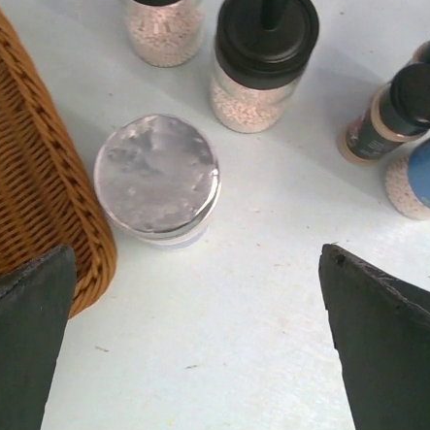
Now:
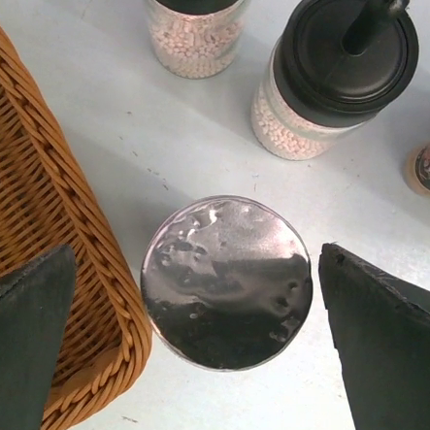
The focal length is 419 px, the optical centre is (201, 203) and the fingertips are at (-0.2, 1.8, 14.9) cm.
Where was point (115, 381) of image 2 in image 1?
[84, 294]
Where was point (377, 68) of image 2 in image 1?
[288, 39]
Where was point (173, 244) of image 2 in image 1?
[118, 143]
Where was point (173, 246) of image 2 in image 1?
[118, 145]
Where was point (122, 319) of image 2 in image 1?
[93, 244]
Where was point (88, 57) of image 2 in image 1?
[79, 50]
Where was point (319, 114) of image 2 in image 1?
[250, 77]
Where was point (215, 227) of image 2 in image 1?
[149, 133]
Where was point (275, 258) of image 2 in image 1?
[189, 155]
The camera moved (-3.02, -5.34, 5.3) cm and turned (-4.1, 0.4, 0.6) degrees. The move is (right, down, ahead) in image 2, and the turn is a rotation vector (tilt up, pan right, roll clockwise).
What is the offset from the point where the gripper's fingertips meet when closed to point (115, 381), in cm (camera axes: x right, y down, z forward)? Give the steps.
Match in image 1: (84, 294)
Lens distortion: small
With the camera's turn undone = (84, 294) rotated by (4.1, -0.4, -0.6) degrees = (83, 264)
Disparity in y = 264 − 381 = -117 px
Pixels from centre = 264 − 203 = 61 px
Depth = (focal length × move down − pixels from centre × move ahead) / disparity = (419 × (-5.34) − 61 × 5.3) / (-117) = (-2237.46 − 323.3) / (-117) = -2560.76 / (-117) = 21.9 cm
Right of the camera = (x − centre x) × depth / focal length = (115 − 201) × 21.9 / 419 = -4.5 cm
Down from the camera = (y − centre y) × depth / focal length = (381 − 203) × 21.9 / 419 = 9.3 cm
Offset = (right, down, depth) − fingertips = (-4.5, 9.3, 21.9) − (-0.2, 1.8, 14.9) = (-4.3, 7.5, 7.0) cm
Between the fingers? no
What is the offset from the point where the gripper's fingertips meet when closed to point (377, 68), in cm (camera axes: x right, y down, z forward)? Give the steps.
Match in image 1: (288, 39)
Lens distortion: small
With the camera's turn undone = (288, 39) rotated by (4.1, -0.4, -0.6) degrees = (286, 3)
Disparity in x = 286 − 377 = -91 px
Pixels from centre = 286 − 201 = 85 px
Depth = (focal length × move right − pixels from centre × move ahead) / disparity = (419 × (-3.02) − 85 × 5.3) / (-91) = (-1265.38 − 450.5) / (-91) = -1715.88 / (-91) = 18.9 cm
Right of the camera = (x − centre x) × depth / focal length = (377 − 201) × 18.9 / 419 = 7.9 cm
Down from the camera = (y − centre y) × depth / focal length = (68 − 203) × 18.9 / 419 = -6.1 cm
Offset = (right, down, depth) − fingertips = (7.9, -6.1, 18.9) − (-0.2, 1.8, 14.9) = (8.1, -7.9, 4.0) cm
Between the fingers? no
